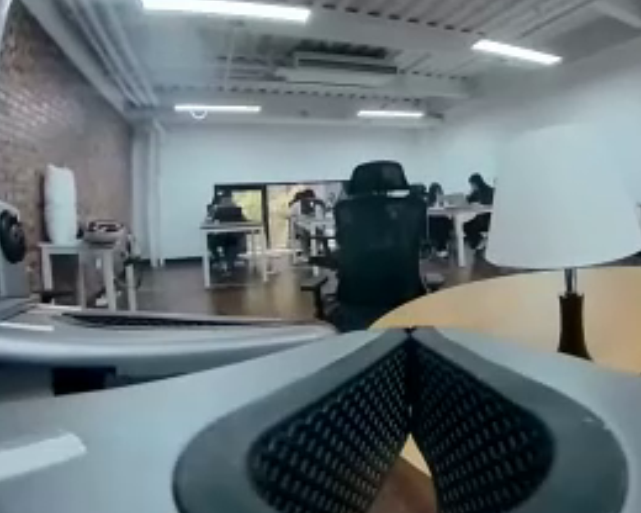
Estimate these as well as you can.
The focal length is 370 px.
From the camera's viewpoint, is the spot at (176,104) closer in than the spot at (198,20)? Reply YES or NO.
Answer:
NO
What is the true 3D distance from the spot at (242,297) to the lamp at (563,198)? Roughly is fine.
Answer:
405 centimeters
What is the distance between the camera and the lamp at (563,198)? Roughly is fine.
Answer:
37 centimeters
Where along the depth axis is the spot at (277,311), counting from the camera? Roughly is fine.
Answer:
366 centimeters
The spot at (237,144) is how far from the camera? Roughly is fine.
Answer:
551 centimeters
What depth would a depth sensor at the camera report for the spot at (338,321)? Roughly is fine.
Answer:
183 centimeters
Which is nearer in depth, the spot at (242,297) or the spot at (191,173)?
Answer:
the spot at (242,297)
